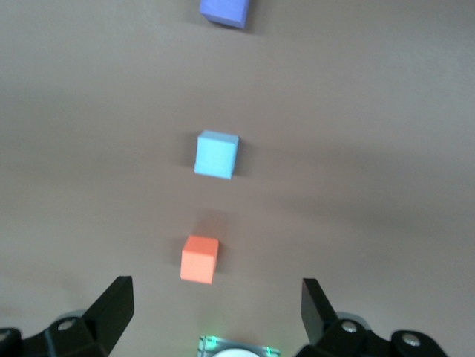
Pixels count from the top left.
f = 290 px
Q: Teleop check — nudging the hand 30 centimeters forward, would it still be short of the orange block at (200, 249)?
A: yes
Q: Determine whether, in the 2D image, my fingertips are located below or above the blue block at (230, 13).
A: below
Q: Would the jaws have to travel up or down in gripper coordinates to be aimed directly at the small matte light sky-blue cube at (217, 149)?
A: up
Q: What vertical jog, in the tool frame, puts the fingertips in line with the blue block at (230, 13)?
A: up by 26.1 centimeters
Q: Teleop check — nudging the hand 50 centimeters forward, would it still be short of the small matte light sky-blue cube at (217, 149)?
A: no
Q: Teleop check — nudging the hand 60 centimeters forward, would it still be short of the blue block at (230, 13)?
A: no
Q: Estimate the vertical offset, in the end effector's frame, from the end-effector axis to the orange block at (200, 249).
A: down by 11.9 centimeters
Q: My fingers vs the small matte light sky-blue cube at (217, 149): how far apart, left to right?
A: left by 2.2 centimeters
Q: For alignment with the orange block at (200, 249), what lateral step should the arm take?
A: left by 6.0 centimeters
